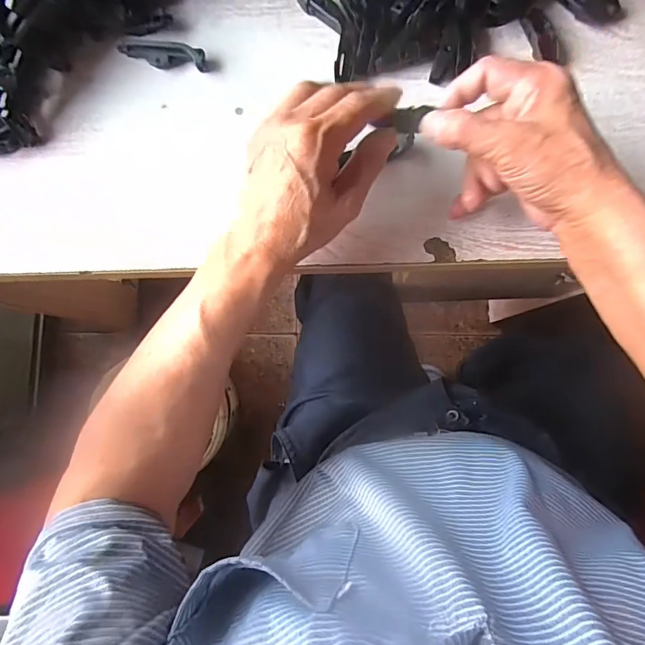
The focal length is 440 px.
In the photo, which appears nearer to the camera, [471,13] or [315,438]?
[471,13]

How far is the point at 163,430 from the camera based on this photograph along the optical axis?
0.982 ft

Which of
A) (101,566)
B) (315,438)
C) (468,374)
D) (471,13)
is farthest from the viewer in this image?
(468,374)

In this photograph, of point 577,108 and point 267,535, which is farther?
point 267,535

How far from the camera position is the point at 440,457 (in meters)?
0.351

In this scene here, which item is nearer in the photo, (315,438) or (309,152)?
(309,152)

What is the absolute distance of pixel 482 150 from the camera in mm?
275

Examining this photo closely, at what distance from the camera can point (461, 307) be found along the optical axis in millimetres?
1107

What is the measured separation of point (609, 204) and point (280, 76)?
0.925 ft

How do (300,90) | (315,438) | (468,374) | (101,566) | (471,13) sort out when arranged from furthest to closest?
1. (468,374)
2. (315,438)
3. (471,13)
4. (300,90)
5. (101,566)

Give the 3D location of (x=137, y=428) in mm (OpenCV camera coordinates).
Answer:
(-123, 71, 294)

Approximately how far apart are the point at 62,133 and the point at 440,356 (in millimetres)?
927

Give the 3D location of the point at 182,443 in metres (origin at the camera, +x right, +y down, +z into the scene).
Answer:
(-0.098, 0.085, 0.310)

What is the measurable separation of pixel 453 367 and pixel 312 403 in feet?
2.217

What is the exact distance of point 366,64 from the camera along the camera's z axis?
370mm

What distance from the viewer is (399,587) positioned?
24.0 cm

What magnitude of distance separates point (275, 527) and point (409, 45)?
423 millimetres

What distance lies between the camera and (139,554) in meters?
0.272

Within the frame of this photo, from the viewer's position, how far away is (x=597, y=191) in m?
0.259

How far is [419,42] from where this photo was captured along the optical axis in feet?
1.182

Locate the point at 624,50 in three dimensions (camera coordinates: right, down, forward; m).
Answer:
(0.256, -0.230, 0.374)

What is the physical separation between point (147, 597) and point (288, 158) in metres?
0.273

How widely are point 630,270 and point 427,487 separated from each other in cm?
19.6
